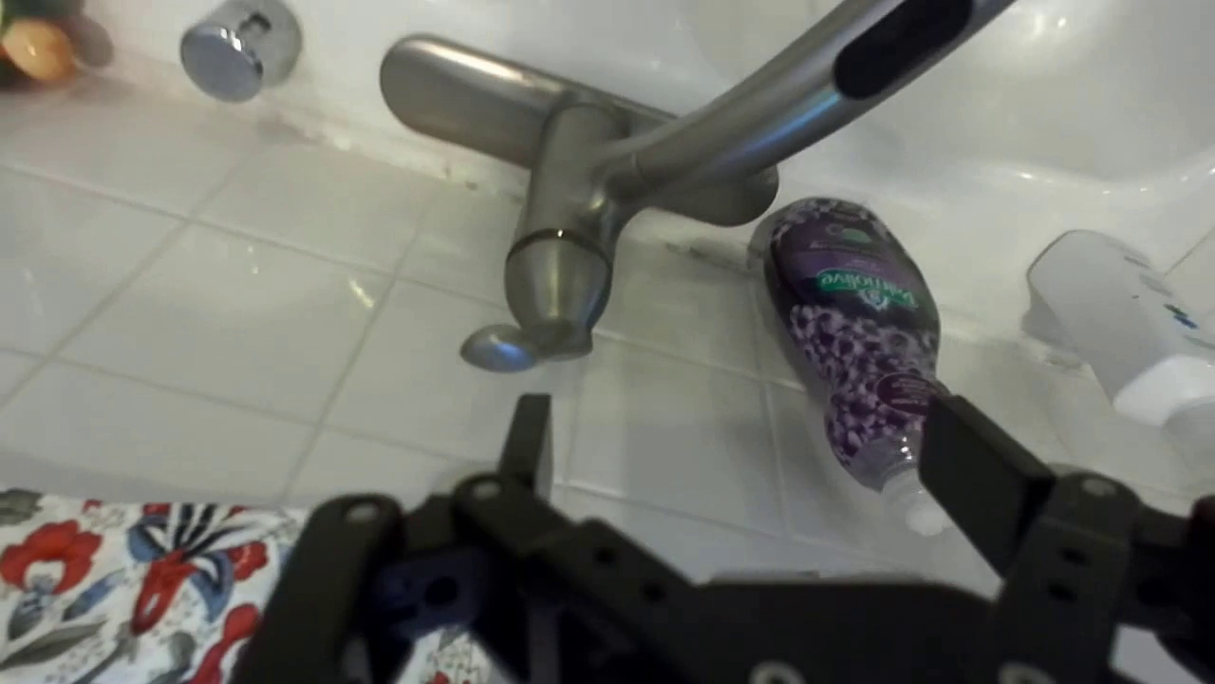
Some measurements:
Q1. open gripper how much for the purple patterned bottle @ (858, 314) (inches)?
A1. About 3.2 inches

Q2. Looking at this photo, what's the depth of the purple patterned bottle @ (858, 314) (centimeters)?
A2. About 37.2 centimeters

